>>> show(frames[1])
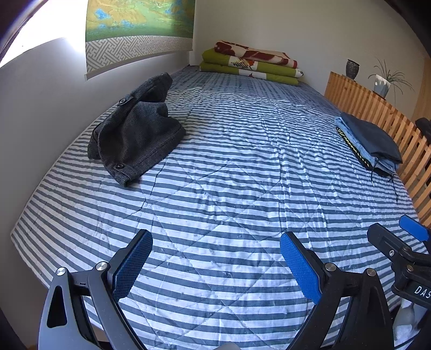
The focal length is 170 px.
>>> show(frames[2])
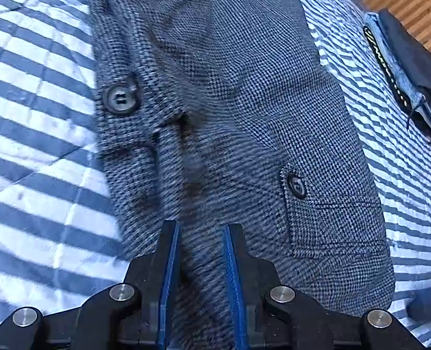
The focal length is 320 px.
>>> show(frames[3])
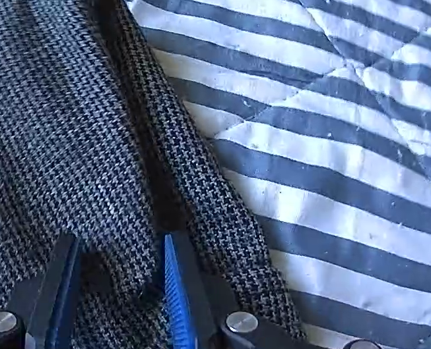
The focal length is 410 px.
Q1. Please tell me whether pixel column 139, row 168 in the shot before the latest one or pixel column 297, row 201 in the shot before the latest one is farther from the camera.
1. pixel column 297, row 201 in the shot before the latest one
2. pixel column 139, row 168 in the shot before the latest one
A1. 1.

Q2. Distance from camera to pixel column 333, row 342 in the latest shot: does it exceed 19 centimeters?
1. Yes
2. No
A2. 2.

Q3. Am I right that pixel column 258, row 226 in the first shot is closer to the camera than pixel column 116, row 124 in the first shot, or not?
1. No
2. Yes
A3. 2.

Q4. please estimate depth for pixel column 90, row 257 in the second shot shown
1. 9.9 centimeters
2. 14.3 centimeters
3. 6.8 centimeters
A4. 2.

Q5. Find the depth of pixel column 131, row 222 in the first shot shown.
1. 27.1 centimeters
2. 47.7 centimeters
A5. 1.

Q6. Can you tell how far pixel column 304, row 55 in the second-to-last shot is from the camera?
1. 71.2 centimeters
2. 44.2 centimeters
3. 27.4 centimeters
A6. 3.

